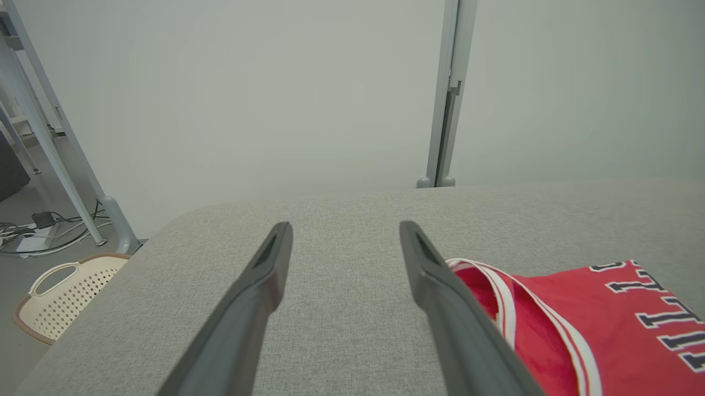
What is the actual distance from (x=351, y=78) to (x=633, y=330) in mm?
667

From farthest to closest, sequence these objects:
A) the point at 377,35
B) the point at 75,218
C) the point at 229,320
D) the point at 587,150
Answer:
the point at 75,218 > the point at 587,150 > the point at 377,35 > the point at 229,320

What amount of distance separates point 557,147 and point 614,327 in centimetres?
76.3

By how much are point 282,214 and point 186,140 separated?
495 millimetres

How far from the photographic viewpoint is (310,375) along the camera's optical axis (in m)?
0.205

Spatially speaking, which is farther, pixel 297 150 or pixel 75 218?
pixel 75 218

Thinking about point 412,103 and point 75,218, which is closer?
point 412,103

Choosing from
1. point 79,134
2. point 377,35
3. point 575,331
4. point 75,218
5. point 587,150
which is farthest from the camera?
point 75,218

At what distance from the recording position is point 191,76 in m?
0.643

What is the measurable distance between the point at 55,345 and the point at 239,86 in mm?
605

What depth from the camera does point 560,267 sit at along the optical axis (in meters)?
0.281

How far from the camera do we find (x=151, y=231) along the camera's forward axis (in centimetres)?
87.2

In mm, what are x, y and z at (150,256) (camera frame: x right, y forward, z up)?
(-279, 364, -62)

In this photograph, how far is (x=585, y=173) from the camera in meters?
0.819

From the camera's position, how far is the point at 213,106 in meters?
0.681

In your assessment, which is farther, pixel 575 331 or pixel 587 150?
pixel 587 150

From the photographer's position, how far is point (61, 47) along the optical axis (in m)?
0.587

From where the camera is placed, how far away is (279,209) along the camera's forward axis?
44.0 centimetres

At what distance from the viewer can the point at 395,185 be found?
0.819m

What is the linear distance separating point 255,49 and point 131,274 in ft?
1.790

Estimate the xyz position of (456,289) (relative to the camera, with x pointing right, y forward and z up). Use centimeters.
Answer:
(2.7, 7.1, -2.1)

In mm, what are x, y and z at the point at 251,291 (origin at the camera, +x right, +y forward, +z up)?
(-27, 73, -22)

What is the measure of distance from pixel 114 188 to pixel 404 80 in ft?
2.920
